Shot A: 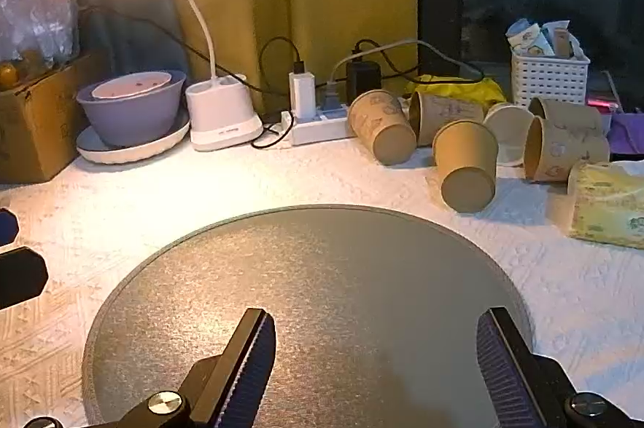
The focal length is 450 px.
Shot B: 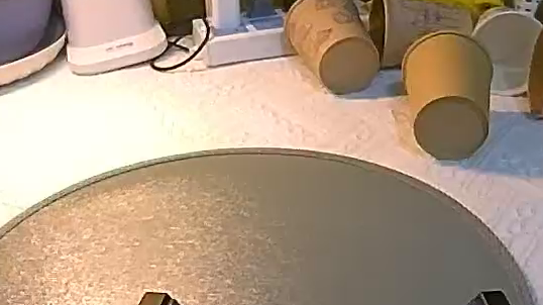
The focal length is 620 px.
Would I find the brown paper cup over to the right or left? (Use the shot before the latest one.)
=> right
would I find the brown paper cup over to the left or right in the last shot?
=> right
